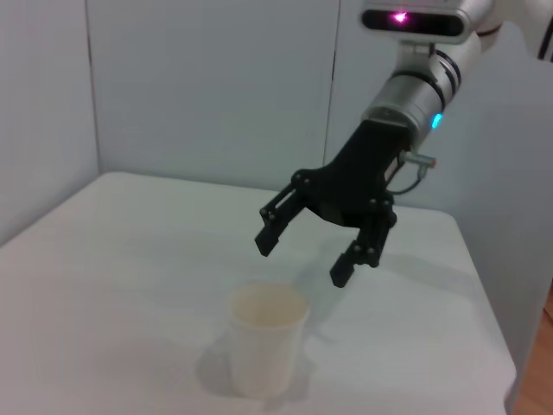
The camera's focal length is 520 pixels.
With the gripper opened to 5 inches, will the cup fit between the fingers? Yes.
Estimate the distance between the camera and the cup. A rough figure will do. 18 inches.
Length of the cup? A rough figure will do. 4 inches.
